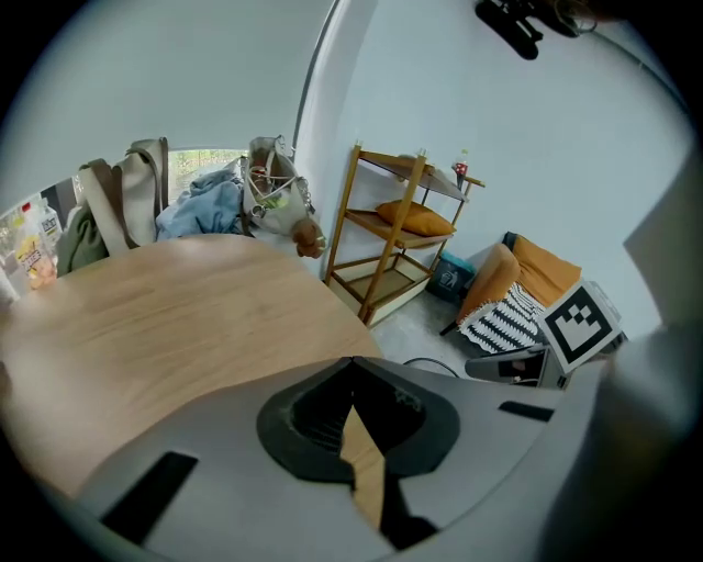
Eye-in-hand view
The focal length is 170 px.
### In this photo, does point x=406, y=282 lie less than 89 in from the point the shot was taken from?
yes

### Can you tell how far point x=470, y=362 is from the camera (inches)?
7 in

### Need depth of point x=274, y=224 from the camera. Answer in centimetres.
37 cm

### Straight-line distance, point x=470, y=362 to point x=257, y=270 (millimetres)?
331 mm

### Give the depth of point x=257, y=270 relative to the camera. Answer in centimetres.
23 cm

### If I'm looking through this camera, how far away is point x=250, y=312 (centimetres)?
17 cm

